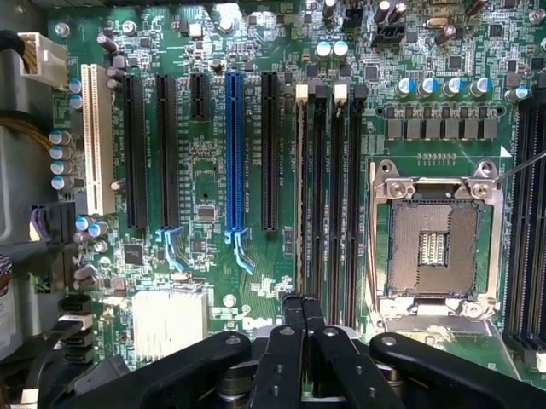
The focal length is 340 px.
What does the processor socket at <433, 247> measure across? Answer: Approximately 7.8cm.
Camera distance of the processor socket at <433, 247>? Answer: Approximately 19.6cm.
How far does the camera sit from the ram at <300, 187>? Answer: Approximately 19.6cm.
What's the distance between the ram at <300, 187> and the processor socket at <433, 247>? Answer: Approximately 8.6cm.
